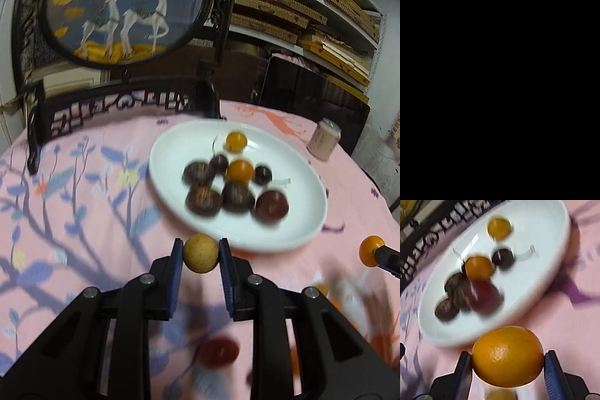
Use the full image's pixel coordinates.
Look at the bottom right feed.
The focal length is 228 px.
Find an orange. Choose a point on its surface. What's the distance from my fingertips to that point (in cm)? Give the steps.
Where the fingertips would meet: pixel (512, 362), depth ≈ 12.9 cm
Orange: pixel (507, 356), depth ≈ 11.6 cm
Forward = object depth - fingertip depth = 11.6 - 12.9 = -1.3 cm
Right of the fingertips ≈ -0.2 cm
Down from the fingertips ≈ -0.7 cm
Straight-line distance = sqrt(forward^2 + right^2 + down^2) = sqrt((-1.3)^2 + (-0.2)^2 + (-0.7)^2) = 1.5 cm
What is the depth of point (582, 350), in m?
0.173
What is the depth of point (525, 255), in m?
0.290
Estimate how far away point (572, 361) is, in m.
0.174
